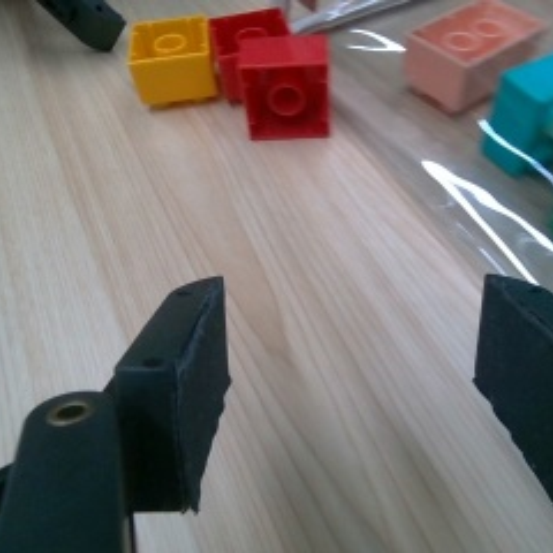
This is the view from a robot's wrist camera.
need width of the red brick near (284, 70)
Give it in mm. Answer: ~31 millimeters
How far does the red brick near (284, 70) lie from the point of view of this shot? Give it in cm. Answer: ~17.1 centimeters
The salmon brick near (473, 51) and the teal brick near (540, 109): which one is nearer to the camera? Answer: The teal brick
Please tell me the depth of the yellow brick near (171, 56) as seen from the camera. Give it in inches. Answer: ~7.5 inches
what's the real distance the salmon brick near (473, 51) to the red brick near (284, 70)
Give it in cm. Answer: ~7.3 centimeters
